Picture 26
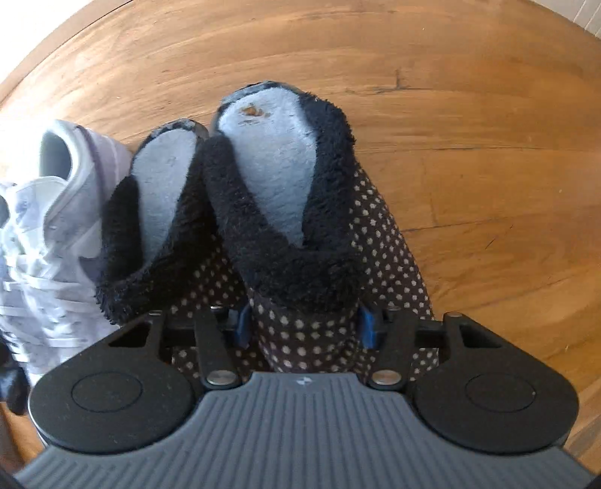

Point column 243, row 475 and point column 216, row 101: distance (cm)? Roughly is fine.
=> 25 cm
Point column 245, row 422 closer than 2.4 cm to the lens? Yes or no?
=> No
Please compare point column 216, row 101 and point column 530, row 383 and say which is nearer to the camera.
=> Point column 530, row 383
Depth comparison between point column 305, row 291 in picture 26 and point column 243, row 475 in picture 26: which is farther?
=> Point column 305, row 291 in picture 26
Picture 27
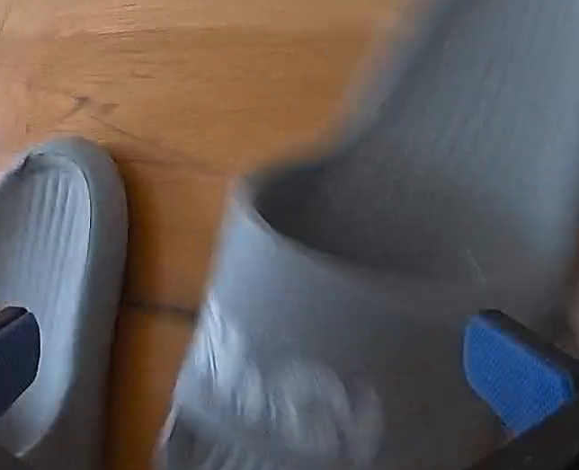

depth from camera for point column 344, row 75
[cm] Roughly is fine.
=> 18 cm
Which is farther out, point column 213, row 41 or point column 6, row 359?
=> Point column 213, row 41
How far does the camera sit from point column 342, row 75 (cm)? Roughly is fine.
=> 18 cm
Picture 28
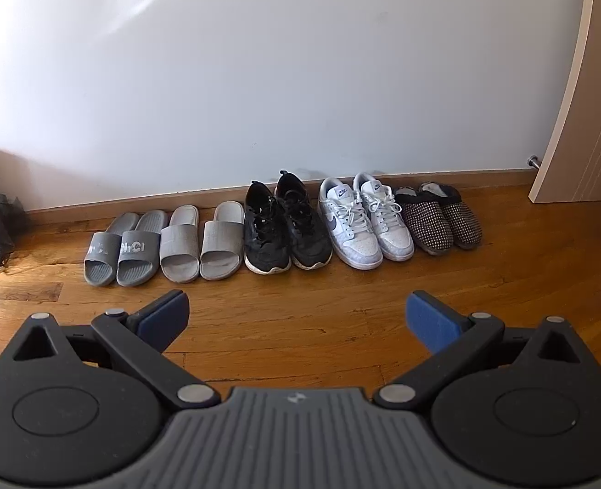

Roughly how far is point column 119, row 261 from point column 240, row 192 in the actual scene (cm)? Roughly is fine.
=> 35 cm
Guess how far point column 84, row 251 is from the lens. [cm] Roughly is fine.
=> 87 cm
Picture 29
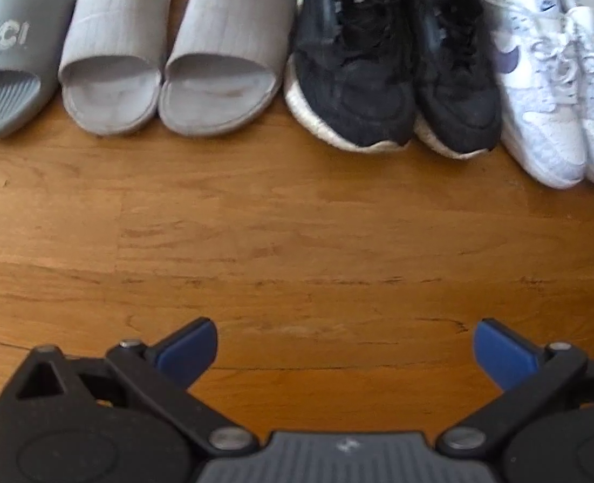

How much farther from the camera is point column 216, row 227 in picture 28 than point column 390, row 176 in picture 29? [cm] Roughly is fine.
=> 46 cm
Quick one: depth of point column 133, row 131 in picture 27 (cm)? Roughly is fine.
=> 20 cm
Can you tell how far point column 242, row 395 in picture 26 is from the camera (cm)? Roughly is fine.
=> 6 cm
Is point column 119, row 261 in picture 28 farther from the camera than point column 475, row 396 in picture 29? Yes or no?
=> Yes
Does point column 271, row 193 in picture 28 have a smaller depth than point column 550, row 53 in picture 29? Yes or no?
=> No
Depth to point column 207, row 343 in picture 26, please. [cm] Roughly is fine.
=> 8 cm
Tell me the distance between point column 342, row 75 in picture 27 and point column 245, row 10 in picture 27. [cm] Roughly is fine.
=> 4 cm
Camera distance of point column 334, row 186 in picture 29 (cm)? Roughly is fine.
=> 33 cm
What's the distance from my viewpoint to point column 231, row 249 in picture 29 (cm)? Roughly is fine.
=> 30 cm
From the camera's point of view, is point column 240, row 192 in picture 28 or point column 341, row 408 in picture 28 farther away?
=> Point column 240, row 192 in picture 28
